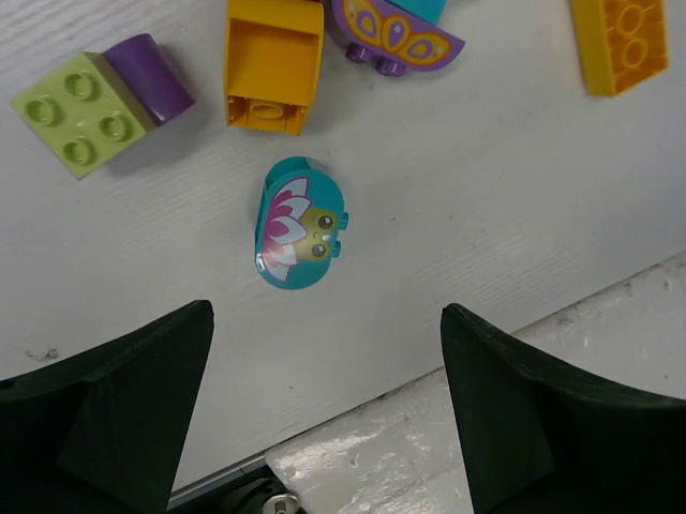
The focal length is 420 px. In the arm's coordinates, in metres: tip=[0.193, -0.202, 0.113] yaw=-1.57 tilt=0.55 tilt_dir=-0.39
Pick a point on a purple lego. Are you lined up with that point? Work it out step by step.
Purple lego: pixel (136, 59)
Spot straight below the gripper: (298, 251)
Gap right in the image ≈ -0.061 m
Gap up in the image ≈ 0.084 m
Image right, in the arm's axes = (cos(yaw), sin(yaw)) = (cos(-1.57), sin(-1.57)) = (0.001, -1.000)
Image up, in the arm's axes = (-sin(yaw), cos(yaw)) = (1.000, 0.001)
Move = gap right × image right + gap up × image up = -0.061 × (0.001, -1.000) + 0.084 × (1.000, 0.001) = (0.084, 0.061) m
Goal = tip + move = (0.193, -0.202) + (0.084, 0.061) = (0.277, -0.141) m
Distance to move = √(0.084² + 0.061²) = 0.104 m
Lined up (within 0.02 m)? 0.104 ≥ 0.02, so no
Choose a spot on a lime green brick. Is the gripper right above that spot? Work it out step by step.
Lime green brick: pixel (79, 109)
Spot straight below the gripper: (298, 251)
Gap right in the image ≈ -0.077 m
Gap up in the image ≈ 0.067 m
Image right, in the arm's axes = (cos(yaw), sin(yaw)) = (cos(-1.57), sin(-1.57)) = (0.001, -1.000)
Image up, in the arm's axes = (-sin(yaw), cos(yaw)) = (1.000, 0.001)
Move = gap right × image right + gap up × image up = -0.077 × (0.001, -1.000) + 0.067 × (1.000, 0.001) = (0.067, 0.077) m
Goal = tip + move = (0.193, -0.202) + (0.067, 0.077) = (0.260, -0.125) m
Distance to move = √(0.067² + 0.077²) = 0.102 m
Lined up (within 0.02 m)? 0.102 ≥ 0.02, so no
